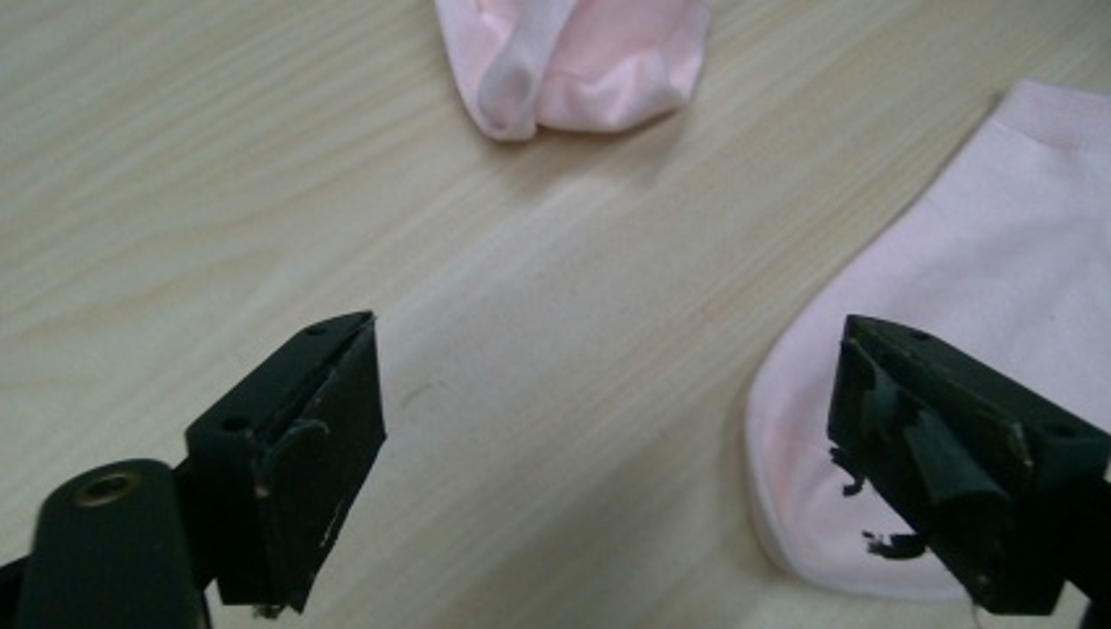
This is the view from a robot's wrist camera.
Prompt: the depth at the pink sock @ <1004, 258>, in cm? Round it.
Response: 16 cm

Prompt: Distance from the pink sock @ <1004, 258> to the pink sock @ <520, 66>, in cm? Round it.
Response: 15 cm

